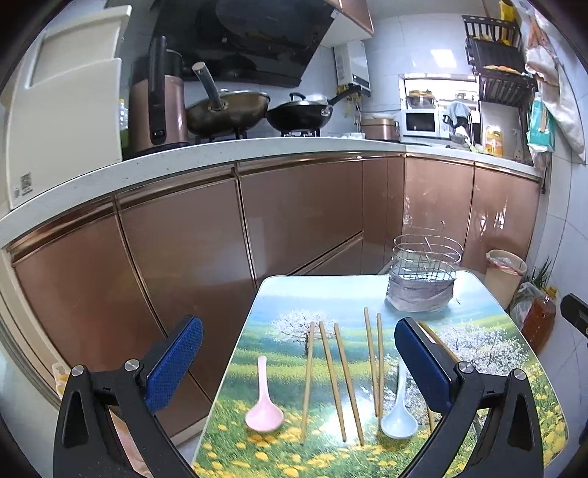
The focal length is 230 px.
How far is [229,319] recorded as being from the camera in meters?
0.53

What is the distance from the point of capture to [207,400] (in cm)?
52.3

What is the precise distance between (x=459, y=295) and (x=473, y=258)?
37.59 inches

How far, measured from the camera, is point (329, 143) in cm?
63.3

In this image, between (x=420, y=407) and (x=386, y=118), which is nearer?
(x=420, y=407)

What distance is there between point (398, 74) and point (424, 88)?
0.25 meters

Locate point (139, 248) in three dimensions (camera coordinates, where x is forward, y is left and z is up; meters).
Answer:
(0.333, 0.284, 0.003)

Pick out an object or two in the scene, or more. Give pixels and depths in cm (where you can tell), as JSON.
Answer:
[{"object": "pale blue spoon", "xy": [400, 412], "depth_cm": 22.9}, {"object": "wire utensil basket", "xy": [426, 268]}, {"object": "small table", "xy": [515, 320]}, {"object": "pink spoon", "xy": [264, 406], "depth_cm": 25.0}]

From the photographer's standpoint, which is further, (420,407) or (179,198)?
(179,198)

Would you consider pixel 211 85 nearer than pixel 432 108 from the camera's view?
Yes

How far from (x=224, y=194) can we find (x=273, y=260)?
22.6 cm

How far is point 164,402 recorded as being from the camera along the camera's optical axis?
2.49 inches

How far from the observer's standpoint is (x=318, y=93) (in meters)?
1.30

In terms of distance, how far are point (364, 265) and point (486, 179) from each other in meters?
0.88

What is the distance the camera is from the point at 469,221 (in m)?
1.05

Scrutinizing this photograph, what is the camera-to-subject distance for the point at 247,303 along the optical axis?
1.851 ft

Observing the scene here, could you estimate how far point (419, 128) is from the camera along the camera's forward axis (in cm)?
143.9

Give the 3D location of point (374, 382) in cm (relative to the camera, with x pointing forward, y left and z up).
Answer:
(28.5, -11.4, -19.8)
